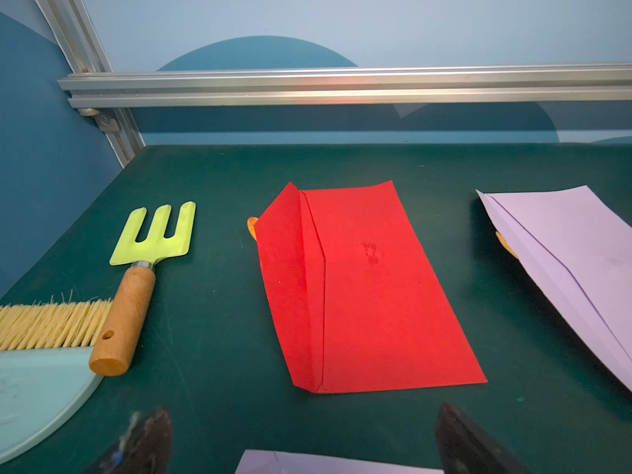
range to the point at <146, 147>	0.396 metres
the point at <210, 249> depth	0.245 metres
the point at <458, 449> depth value	0.074 metres
camera-nearest of the point at <136, 344> and the point at <596, 220>	The point at <136, 344>
sensor-to-point at <561, 276> distance	0.220 metres
camera-to-point at <446, 227> distance	0.266 metres
